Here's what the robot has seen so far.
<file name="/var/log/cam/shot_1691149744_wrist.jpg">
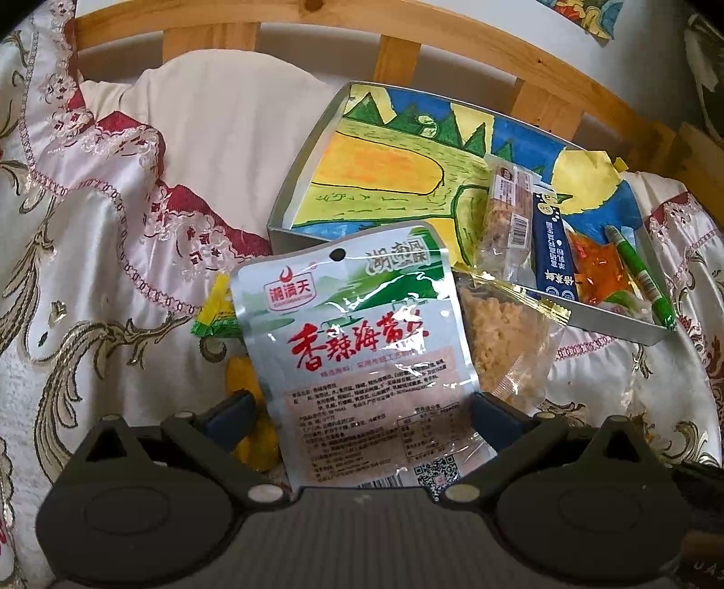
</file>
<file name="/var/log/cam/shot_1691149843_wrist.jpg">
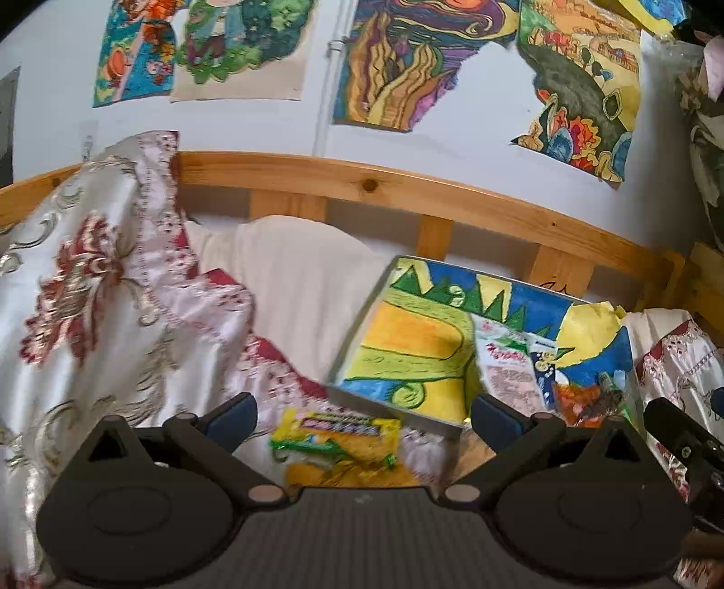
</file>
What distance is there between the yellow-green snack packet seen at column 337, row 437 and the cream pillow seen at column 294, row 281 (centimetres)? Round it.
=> Roughly 21 cm
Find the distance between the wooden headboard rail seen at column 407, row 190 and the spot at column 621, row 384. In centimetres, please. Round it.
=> Roughly 38 cm
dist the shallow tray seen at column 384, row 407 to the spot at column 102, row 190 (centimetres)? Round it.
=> Roughly 37 cm
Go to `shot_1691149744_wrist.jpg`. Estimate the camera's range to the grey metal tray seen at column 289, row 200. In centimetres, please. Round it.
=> Roughly 23 cm
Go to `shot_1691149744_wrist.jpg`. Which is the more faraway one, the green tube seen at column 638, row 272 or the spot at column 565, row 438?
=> The green tube seen at column 638, row 272
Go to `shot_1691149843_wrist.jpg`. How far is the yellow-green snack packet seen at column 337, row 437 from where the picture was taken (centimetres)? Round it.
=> Roughly 27 cm
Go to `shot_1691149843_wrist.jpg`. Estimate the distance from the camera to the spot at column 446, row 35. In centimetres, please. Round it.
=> Roughly 37 cm
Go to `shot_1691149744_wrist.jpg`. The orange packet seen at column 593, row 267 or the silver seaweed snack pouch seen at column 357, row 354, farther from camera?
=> The orange packet
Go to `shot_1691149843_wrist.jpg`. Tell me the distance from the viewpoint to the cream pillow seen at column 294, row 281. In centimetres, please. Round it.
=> Roughly 40 cm
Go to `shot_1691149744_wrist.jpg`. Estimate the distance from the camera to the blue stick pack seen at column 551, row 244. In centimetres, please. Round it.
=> Roughly 25 cm
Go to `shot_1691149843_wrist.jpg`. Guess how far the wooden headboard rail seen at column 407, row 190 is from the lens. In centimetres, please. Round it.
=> Roughly 44 cm
